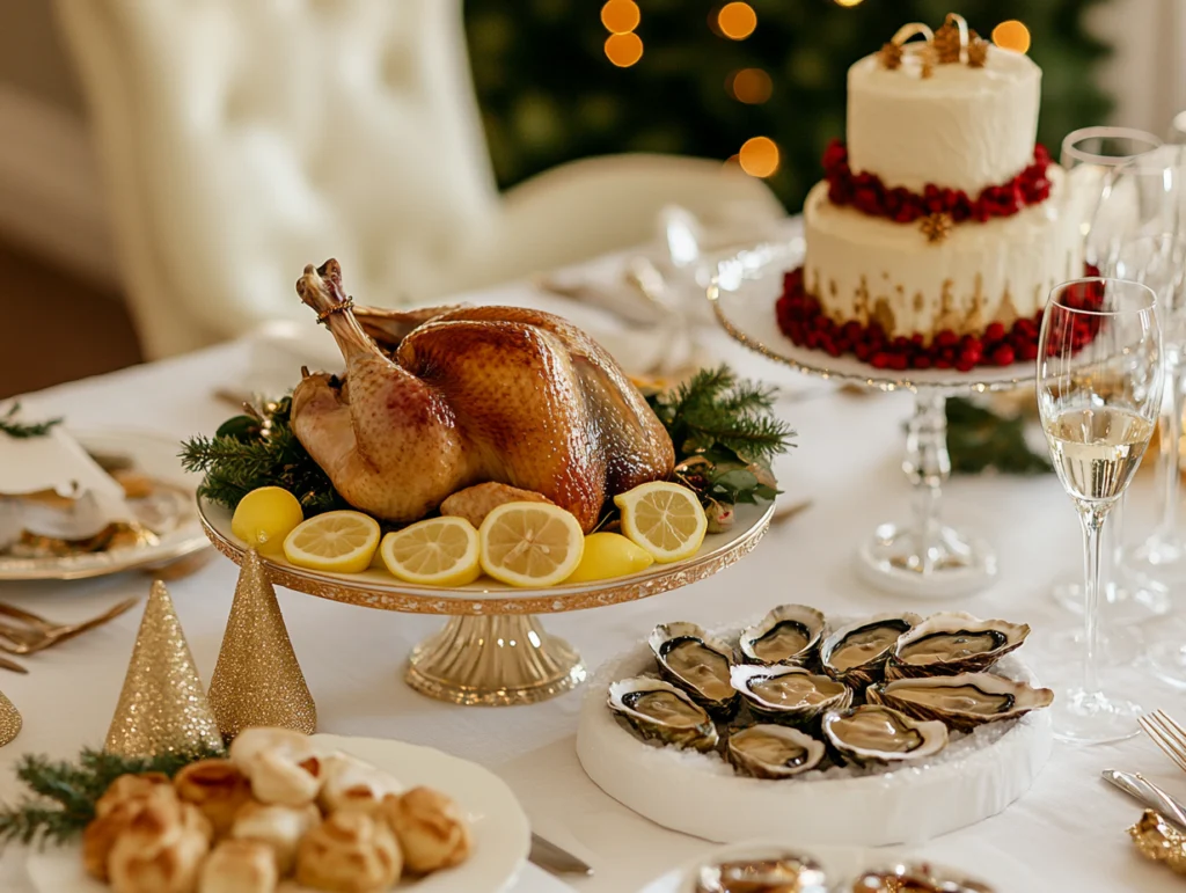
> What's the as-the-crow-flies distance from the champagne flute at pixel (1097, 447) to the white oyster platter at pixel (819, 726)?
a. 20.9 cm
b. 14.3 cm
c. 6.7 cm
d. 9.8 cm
a
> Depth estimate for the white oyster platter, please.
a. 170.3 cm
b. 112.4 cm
b
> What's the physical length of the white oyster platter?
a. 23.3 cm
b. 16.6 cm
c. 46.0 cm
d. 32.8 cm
a
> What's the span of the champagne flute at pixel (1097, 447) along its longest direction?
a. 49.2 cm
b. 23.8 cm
b
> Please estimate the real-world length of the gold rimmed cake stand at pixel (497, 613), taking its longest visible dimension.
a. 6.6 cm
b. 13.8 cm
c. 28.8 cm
c
